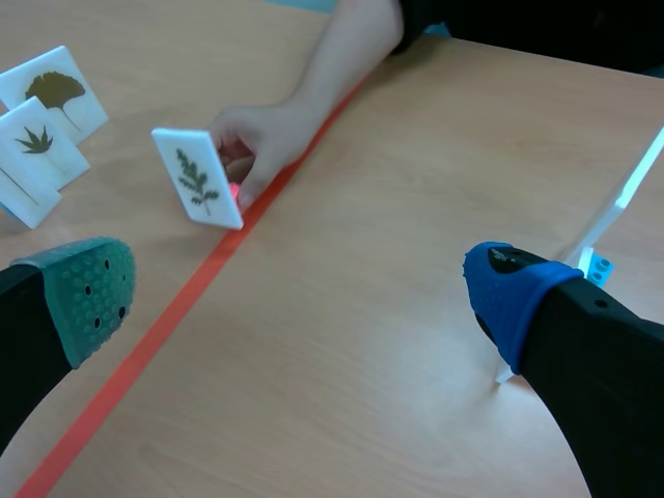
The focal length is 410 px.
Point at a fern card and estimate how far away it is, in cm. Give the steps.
Pixel: (190, 156)
Edges: (177, 130), (221, 225)
Size in pixels = sqrt((221 - 177)^2 + (225 - 130)^2) = 105 px
True size ≈ 9.4 cm
Depth = focal length * true size / size in pixels = 410 * 9.4 / 105 = 36.7 cm
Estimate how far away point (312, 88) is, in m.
0.411
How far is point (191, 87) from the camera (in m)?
0.551
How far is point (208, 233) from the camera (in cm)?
41.0
